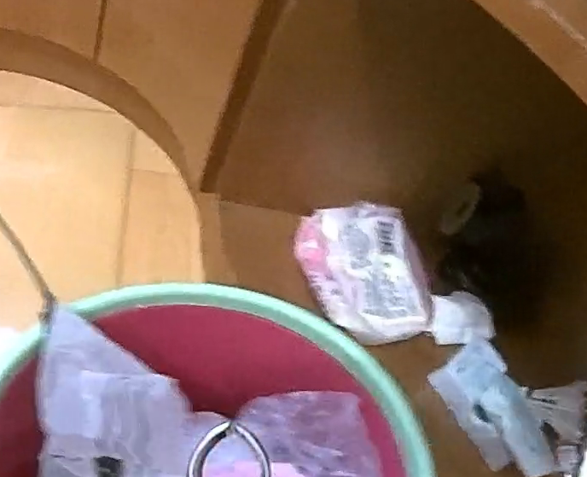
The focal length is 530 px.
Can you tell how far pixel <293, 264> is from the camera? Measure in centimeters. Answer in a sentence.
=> The range from the camera to pixel <293, 264> is 49.5cm.
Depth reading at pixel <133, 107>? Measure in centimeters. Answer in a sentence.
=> Pixel <133, 107> lies at roughly 71.2cm from the camera.
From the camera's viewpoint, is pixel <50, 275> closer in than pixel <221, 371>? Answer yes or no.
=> No
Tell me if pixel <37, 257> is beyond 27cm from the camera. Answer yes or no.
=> Yes
